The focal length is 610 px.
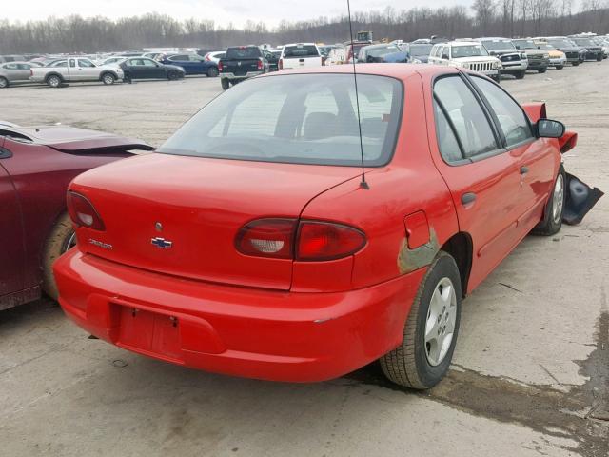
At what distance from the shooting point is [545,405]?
9.21ft

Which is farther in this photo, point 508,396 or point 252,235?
point 508,396

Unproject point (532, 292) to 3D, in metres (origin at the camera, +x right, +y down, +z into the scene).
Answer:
(1.55, 0.44, 4.13)

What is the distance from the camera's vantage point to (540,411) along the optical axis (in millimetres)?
2756

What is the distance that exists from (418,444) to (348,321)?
27.2 inches

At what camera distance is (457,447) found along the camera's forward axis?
2514mm

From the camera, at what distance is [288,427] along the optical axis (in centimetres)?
271

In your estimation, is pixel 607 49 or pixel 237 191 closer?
pixel 237 191

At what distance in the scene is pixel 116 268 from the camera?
2.70 meters

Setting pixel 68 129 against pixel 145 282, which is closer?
pixel 145 282

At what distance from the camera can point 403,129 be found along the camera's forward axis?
285cm

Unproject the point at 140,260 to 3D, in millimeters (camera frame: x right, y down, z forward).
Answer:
(-706, 137, 2607)

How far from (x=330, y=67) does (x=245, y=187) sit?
144cm

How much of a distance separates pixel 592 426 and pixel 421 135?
149 cm

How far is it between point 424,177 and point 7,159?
101 inches

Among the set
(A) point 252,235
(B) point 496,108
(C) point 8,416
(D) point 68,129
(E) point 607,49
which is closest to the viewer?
(A) point 252,235

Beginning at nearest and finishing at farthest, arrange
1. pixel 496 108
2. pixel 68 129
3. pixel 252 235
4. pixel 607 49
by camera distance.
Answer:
pixel 252 235 < pixel 496 108 < pixel 68 129 < pixel 607 49

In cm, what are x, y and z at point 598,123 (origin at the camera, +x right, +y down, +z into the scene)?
(607, -217, 1252)

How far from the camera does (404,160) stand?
275 centimetres

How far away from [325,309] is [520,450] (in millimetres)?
1031

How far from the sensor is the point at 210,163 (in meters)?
2.84

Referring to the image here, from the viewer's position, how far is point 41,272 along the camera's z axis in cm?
379

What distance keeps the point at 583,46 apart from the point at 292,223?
1662 inches
